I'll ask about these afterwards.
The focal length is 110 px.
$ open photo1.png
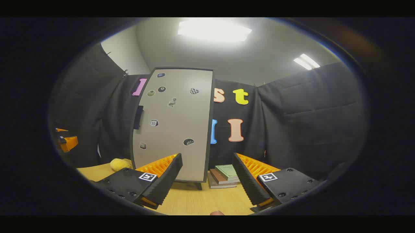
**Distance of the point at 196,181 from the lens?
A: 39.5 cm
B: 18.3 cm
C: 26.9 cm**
A

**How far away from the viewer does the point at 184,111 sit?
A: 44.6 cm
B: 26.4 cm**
A

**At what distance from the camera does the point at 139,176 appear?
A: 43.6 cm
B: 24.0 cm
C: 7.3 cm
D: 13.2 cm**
C

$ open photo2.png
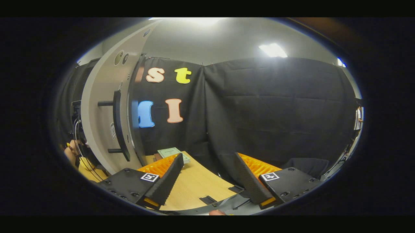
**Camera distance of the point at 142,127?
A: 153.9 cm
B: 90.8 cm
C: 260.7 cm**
B

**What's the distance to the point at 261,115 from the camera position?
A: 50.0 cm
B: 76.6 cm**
B

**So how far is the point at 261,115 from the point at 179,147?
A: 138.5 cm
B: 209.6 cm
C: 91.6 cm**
C

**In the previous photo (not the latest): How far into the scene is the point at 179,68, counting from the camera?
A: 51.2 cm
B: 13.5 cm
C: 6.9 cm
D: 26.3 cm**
A

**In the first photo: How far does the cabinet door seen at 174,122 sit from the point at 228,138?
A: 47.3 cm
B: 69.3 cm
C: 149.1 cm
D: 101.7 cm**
B

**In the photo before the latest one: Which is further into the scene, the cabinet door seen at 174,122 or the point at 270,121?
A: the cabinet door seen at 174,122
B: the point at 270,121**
B

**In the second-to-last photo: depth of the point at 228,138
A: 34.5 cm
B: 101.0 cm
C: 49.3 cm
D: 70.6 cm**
B

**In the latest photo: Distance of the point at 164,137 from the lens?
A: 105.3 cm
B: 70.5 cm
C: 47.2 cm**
A

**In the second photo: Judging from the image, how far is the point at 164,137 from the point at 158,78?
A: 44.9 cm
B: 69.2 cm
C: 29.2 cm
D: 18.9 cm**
B

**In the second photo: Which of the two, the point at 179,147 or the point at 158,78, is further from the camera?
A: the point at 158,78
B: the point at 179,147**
B

